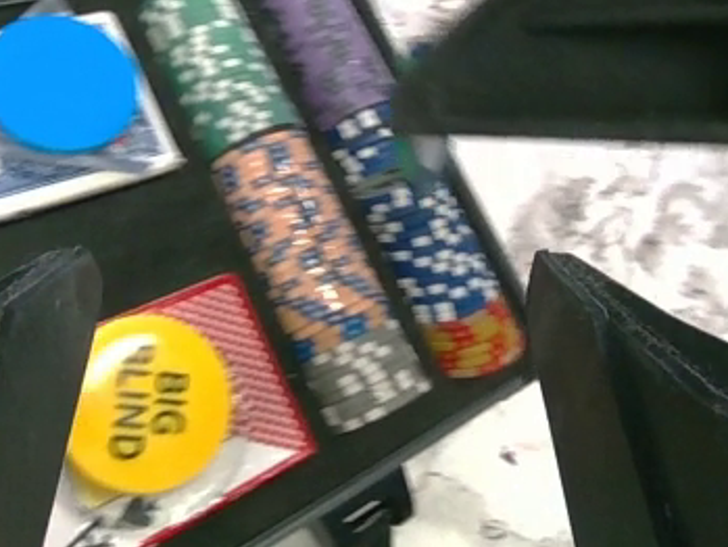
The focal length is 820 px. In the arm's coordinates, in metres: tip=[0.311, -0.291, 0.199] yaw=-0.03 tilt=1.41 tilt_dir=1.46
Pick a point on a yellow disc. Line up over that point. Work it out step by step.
Yellow disc: pixel (157, 393)
Spot straight below the gripper: (158, 400)
Gap right in the picture ≈ 0.000 m
Gap up in the picture ≈ 0.003 m
Picture right, in the arm's axes = (cos(yaw), sin(yaw)) = (cos(-0.03), sin(-0.03)) = (1.000, -0.030)
Picture up, in the arm's axes = (-sin(yaw), cos(yaw)) = (0.030, 1.000)
Move = gap right × picture right + gap up × picture up = 0.000 × (1.000, -0.030) + 0.003 × (0.030, 1.000) = (0.000, 0.003) m
Goal = tip + move = (0.311, -0.291) + (0.000, 0.003) = (0.311, -0.288) m
Distance to move = √(0.000² + 0.003²) = 0.003 m
Lined up before moving (within 0.02 m)? 0.003 < 0.02, so yes
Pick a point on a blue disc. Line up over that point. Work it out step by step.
Blue disc: pixel (55, 76)
Spot straight below the gripper: (158, 400)
Gap right in the picture ≈ -0.045 m
Gap up in the picture ≈ 0.098 m
Picture right, in the arm's axes = (cos(yaw), sin(yaw)) = (cos(-0.03), sin(-0.03)) = (1.000, -0.030)
Picture up, in the arm's axes = (-sin(yaw), cos(yaw)) = (0.030, 1.000)
Move = gap right × picture right + gap up × picture up = -0.045 × (1.000, -0.030) + 0.098 × (0.030, 1.000) = (-0.042, 0.099) m
Goal = tip + move = (0.311, -0.291) + (-0.042, 0.099) = (0.269, -0.192) m
Distance to move = √((-0.042)² + 0.099²) = 0.108 m
Lined up before moving (within 0.02 m)? 0.108 ≥ 0.02, so no
